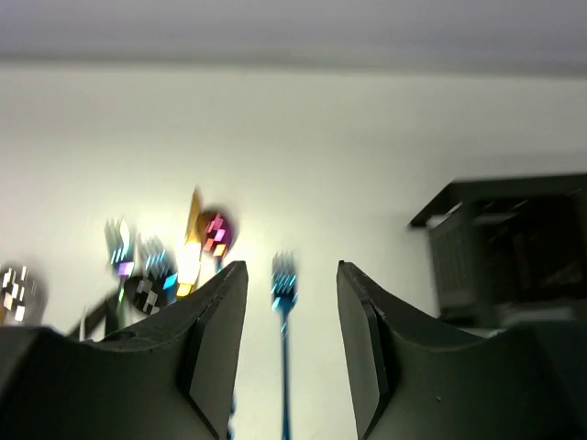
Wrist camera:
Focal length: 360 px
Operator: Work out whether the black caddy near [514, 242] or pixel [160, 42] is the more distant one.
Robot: pixel [160, 42]
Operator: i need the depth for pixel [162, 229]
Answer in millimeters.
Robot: 406
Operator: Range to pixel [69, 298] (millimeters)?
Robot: 388
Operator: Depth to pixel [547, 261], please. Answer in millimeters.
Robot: 278
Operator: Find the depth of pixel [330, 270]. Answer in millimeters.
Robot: 384
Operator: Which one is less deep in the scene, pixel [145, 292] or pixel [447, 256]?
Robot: pixel [447, 256]
